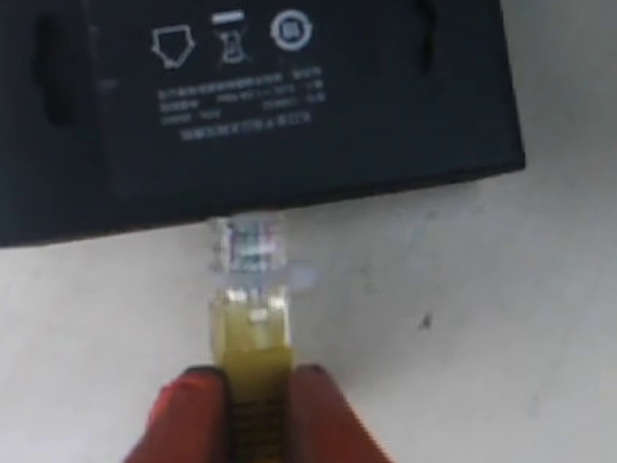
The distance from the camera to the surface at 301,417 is 10 centimeters.
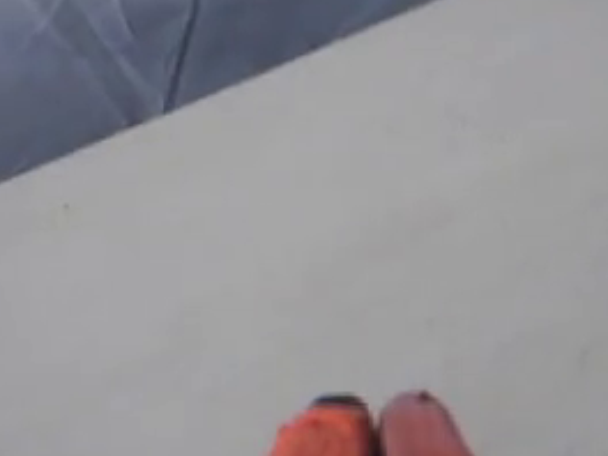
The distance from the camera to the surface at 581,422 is 46 centimeters.
